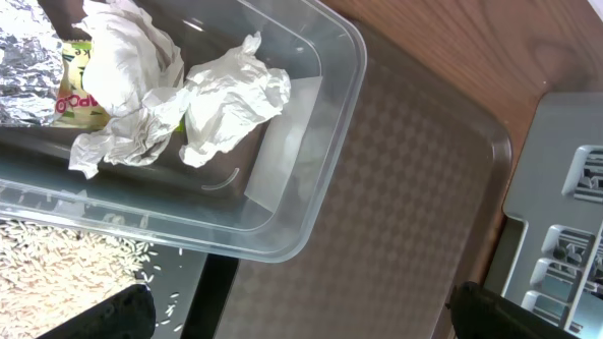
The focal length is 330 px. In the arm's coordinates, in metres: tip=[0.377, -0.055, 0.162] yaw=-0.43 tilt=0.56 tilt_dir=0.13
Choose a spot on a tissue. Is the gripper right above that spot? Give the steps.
Tissue: pixel (238, 91)
Spot straight below the gripper: (215, 220)
Offset right in the image ≈ 0.018 m
Offset up in the image ≈ 0.069 m
Image right, in the arm's axes = (cos(yaw), sin(yaw)) = (cos(-0.43), sin(-0.43)) = (0.909, -0.417)
Image up, in the arm's axes = (-sin(yaw), cos(yaw)) = (0.417, 0.909)
Move = offset right * image right + offset up * image up = 0.018 * (0.909, -0.417) + 0.069 * (0.417, 0.909) = (0.045, 0.055) m
New position = tip + move = (0.377, -0.055) + (0.045, 0.055) = (0.422, 0.000) m
Distance to move = sqrt(0.045^2 + 0.055^2) = 0.071 m
Lined up (within 0.02 m)? 0.071 >= 0.02, so no
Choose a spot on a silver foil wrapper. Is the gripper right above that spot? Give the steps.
Silver foil wrapper: pixel (16, 42)
Spot straight below the gripper: (215, 220)
Offset right in the image ≈ -0.087 m
Offset up in the image ≈ 0.092 m
Image right, in the arm's axes = (cos(yaw), sin(yaw)) = (cos(-0.43), sin(-0.43)) = (0.909, -0.417)
Image up, in the arm's axes = (-sin(yaw), cos(yaw)) = (0.417, 0.909)
Move = offset right * image right + offset up * image up = -0.087 * (0.909, -0.417) + 0.092 * (0.417, 0.909) = (-0.041, 0.120) m
New position = tip + move = (0.377, -0.055) + (-0.041, 0.120) = (0.336, 0.065) m
Distance to move = sqrt((-0.041)^2 + 0.120^2) = 0.127 m
Lined up (within 0.02 m)? 0.127 >= 0.02, so no
